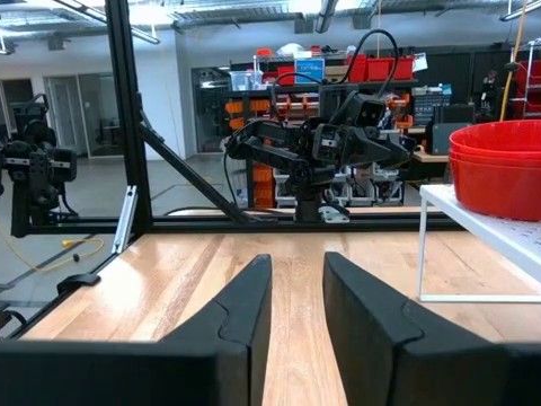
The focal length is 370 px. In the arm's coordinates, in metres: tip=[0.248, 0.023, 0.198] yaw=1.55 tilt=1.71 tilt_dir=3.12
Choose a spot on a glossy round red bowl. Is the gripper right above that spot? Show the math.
Glossy round red bowl: pixel (471, 158)
Where the gripper would land: below the picture
Gap right in the picture ≈ 0.184 m
Gap up in the picture ≈ 0.231 m
Picture right, in the arm's axes = (cos(yaw), sin(yaw)) = (cos(1.55), sin(1.55)) = (0.021, 1.000)
Picture up, in the arm's axes = (-sin(yaw), cos(yaw)) = (-1.000, 0.021)
Move = gap right × picture right + gap up × picture up = 0.184 × (0.021, 1.000) + 0.231 × (-1.000, 0.021) = (-0.227, 0.189) m
New position = tip + move = (0.248, 0.023) + (-0.227, 0.189) = (0.021, 0.212) m
Length of the move = √((-0.227)² + 0.189²) = 0.295 m
Lined up (within 0.02 m)? 0.295 ≥ 0.02, so no
